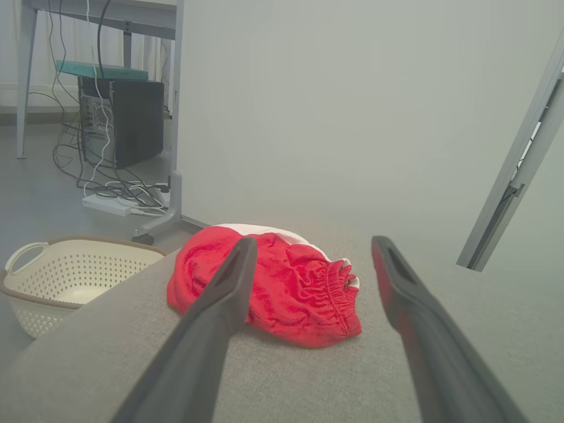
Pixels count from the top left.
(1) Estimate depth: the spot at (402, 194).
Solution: The spot at (402, 194) sits about 75.0 cm away.
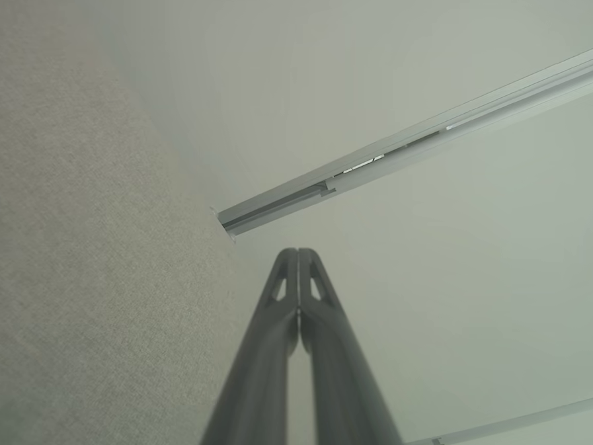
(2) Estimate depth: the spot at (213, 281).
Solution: The spot at (213, 281) sits about 33.6 cm away.
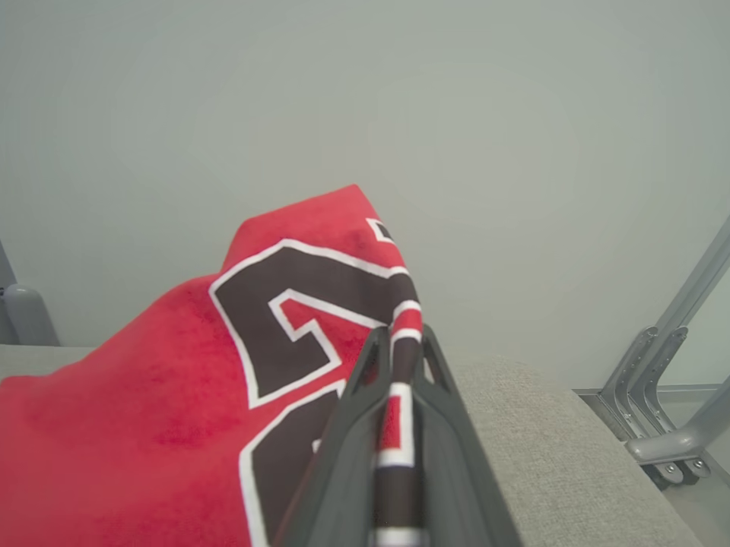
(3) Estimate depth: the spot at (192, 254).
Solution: The spot at (192, 254) sits about 47.8 cm away.
